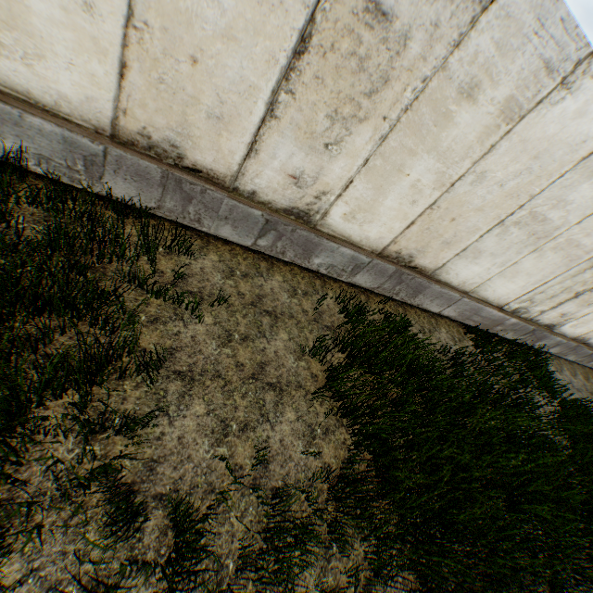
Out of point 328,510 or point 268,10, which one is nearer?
point 268,10

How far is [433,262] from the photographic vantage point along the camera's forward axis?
4.98m

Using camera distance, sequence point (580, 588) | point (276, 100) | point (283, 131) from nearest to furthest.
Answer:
point (276, 100)
point (283, 131)
point (580, 588)

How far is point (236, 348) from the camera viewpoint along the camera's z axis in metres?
3.38

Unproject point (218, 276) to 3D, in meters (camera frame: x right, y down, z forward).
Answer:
(-1.02, -0.26, 3.85)

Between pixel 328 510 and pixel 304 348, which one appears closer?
pixel 328 510

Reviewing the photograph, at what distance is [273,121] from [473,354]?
5739mm

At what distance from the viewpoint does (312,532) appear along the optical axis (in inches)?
94.2

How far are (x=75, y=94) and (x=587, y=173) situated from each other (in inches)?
233

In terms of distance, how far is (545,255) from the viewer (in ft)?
16.8

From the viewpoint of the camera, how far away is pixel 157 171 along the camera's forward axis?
324 cm

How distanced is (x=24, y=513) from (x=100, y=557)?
55cm

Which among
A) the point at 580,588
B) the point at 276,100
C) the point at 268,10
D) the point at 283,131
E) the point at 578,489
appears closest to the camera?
the point at 268,10

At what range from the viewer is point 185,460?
2496 millimetres

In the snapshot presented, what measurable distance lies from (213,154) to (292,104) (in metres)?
0.97

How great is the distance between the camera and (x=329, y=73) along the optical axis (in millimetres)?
2721

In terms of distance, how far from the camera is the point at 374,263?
15.7 feet

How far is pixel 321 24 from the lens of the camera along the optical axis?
245 cm

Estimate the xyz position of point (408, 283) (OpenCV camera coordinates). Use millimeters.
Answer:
(2000, -224, 5312)

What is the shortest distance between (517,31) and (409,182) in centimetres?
152

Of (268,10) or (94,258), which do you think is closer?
(268,10)

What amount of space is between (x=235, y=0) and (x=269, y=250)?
2.61 meters

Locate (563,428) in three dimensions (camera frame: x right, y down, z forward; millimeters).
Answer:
(5793, 2861, 6426)
